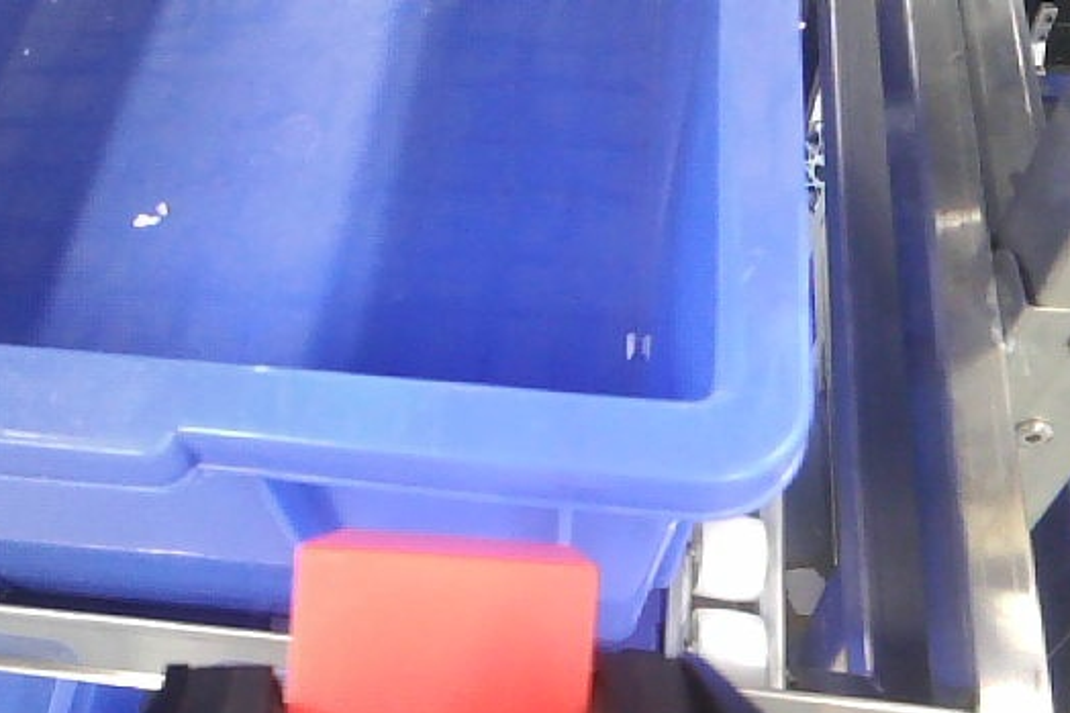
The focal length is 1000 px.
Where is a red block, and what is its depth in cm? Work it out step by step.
Location: (440, 693)
Opposite edges: (284, 687), (589, 709)
Size in pixels = √((589 − 284)² + (709 − 687)²) = 306 px
Actual size ≈ 3.3 cm
Depth = focal length × actual size ÷ size in pixels = 1000 × 3.3 ÷ 306 = 10.8 cm
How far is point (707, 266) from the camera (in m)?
0.222
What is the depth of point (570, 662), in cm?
10.7
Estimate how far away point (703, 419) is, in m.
0.186
